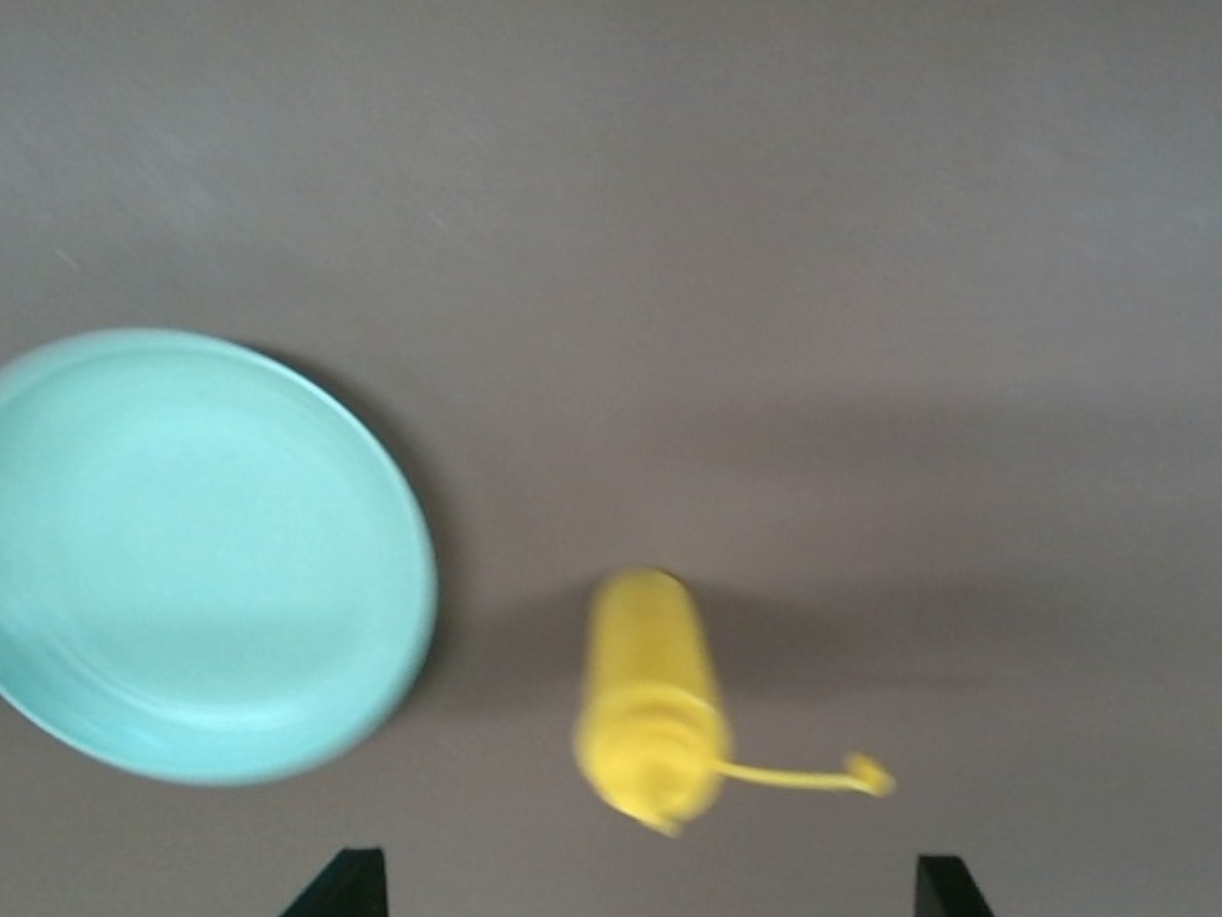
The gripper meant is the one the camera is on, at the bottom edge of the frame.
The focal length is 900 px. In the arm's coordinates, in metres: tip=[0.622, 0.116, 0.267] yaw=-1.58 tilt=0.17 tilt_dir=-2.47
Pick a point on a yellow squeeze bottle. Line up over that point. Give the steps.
Yellow squeeze bottle: at (648, 724)
Going straight down, the gripper lands at: (628, 531)
Offset right in the picture ≈ 0.002 m
Offset up in the picture ≈ -0.030 m
Picture right, in the arm's axes = (cos(yaw), sin(yaw)) = (cos(-1.58), sin(-1.58)) = (-0.009, -1.000)
Picture up, in the arm's axes = (-sin(yaw), cos(yaw)) = (1.000, -0.009)
Move = offset right · picture right + offset up · picture up = 0.002 · (-0.009, -1.000) + (-0.030) · (1.000, -0.009) = (-0.030, -0.002) m
New position = tip + move = (0.622, 0.116) + (-0.030, -0.002) = (0.592, 0.114) m
Distance to move = √((-0.030)² + (-0.002)²) = 0.030 m
Lined up already (within 0.02 m)? 0.030 ≥ 0.02, so no
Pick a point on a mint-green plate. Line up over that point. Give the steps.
Mint-green plate: at (189, 557)
Going straight down, the gripper lands at: (628, 531)
Offset right in the picture ≈ -0.195 m
Offset up in the picture ≈ -0.003 m
Picture right, in the arm's axes = (cos(yaw), sin(yaw)) = (cos(-1.58), sin(-1.58)) = (-0.009, -1.000)
Picture up, in the arm's axes = (-sin(yaw), cos(yaw)) = (1.000, -0.009)
Move = offset right · picture right + offset up · picture up = -0.195 · (-0.009, -1.000) + (-0.003) · (1.000, -0.009) = (-0.001, 0.195) m
New position = tip + move = (0.622, 0.116) + (-0.001, 0.195) = (0.621, 0.311) m
Distance to move = √((-0.001)² + 0.195²) = 0.195 m
Lined up already (within 0.02 m)? 0.195 ≥ 0.02, so no
